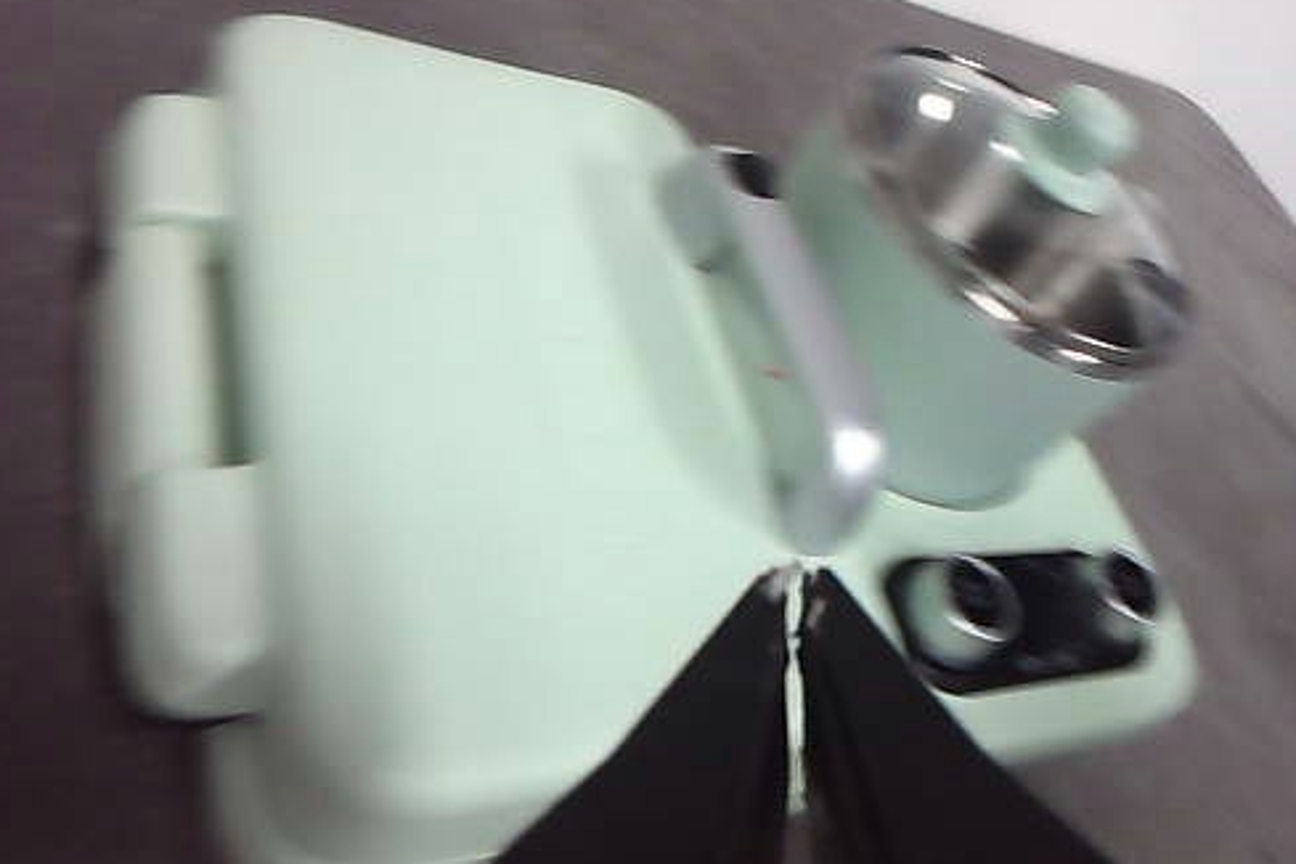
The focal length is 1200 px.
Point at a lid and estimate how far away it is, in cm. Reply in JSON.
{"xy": [995, 181], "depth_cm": 43.4}
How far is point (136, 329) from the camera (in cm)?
29.6
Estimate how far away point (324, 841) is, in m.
0.25
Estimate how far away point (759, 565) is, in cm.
32.5
